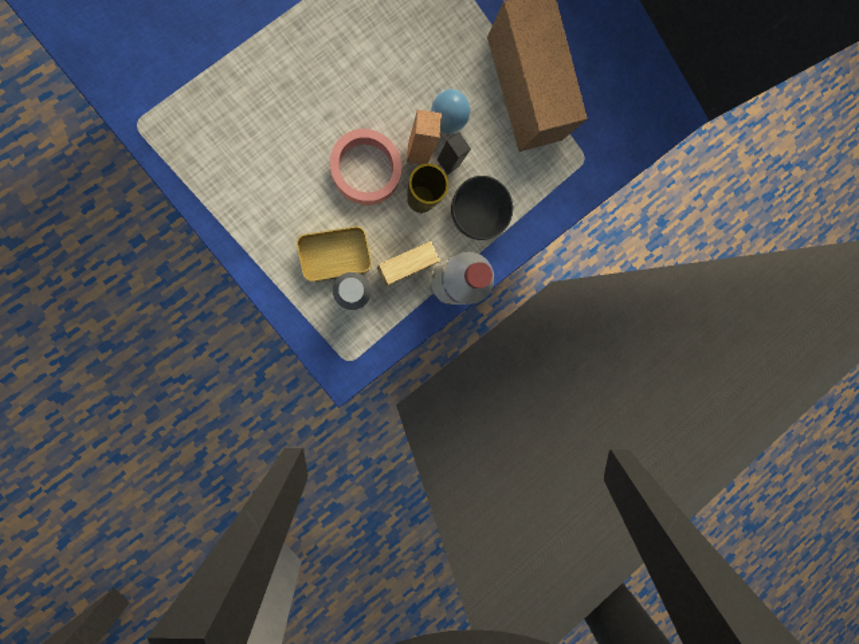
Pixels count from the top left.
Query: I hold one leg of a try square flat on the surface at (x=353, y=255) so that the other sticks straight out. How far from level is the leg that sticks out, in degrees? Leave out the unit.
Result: 90
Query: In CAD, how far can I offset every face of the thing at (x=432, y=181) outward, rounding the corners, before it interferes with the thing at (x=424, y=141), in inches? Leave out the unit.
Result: 1.0
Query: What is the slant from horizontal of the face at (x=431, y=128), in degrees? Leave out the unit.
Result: 1
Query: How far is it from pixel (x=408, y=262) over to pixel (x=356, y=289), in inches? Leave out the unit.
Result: 3.7
